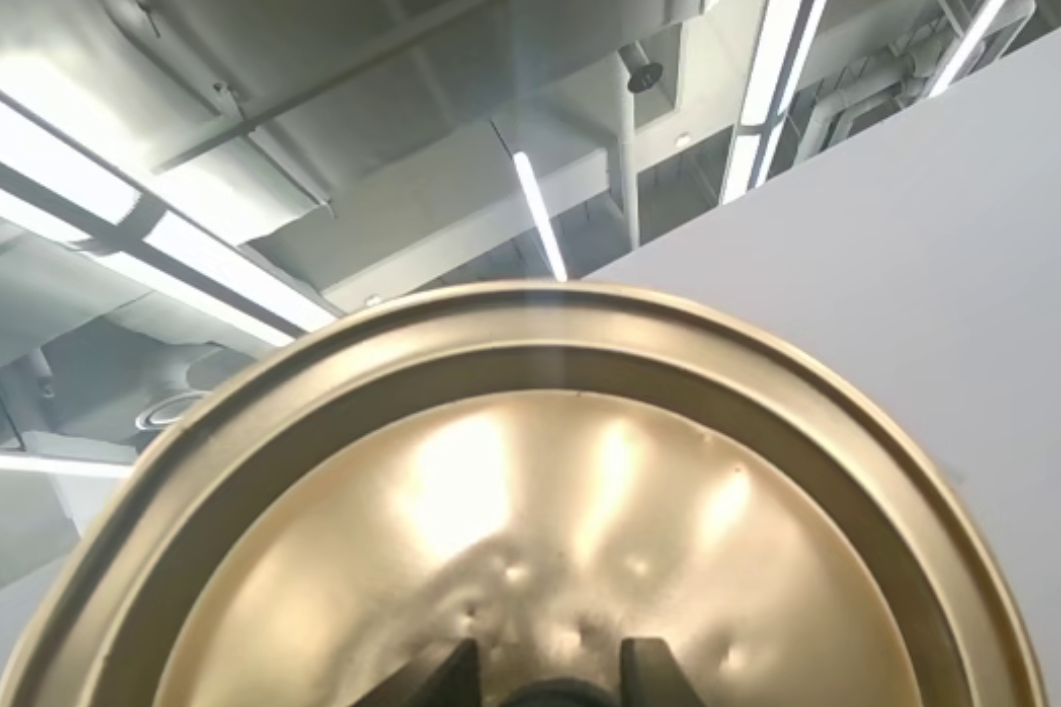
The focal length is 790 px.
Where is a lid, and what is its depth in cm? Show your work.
Pixel: (642, 501)
Edge pixels: (78, 552), (1025, 643)
Apparent span = √((1025 - 78)² + (643 - 552)²) = 951 px
True span ≈ 15.7 cm
Distance from the camera = focal length · true span / apparent span = 790 · 15.7 / 951 = 13.0 cm
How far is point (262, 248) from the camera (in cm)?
295.2
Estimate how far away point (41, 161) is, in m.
1.521
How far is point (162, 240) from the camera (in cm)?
191.2
